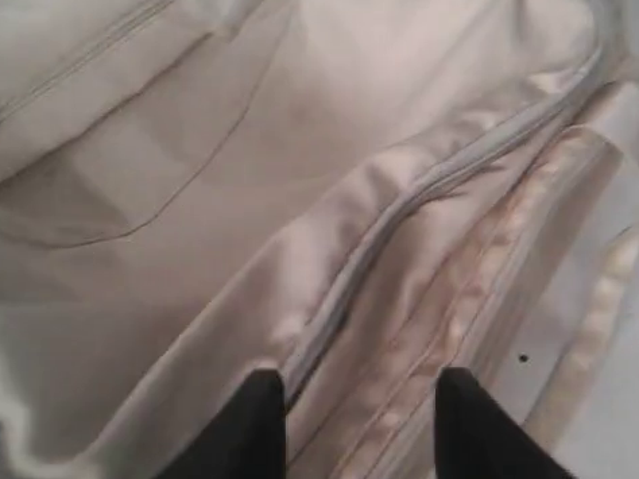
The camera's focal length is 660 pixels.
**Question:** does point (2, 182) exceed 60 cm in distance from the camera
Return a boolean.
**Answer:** False

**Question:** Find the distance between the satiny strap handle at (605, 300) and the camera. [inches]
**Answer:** 15.5 in.

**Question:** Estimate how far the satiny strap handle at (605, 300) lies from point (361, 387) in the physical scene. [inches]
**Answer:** 8.6 in.

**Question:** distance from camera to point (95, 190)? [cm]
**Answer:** 38.2 cm.

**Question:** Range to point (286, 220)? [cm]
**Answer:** 36.8 cm.

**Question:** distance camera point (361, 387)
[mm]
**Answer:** 242 mm.

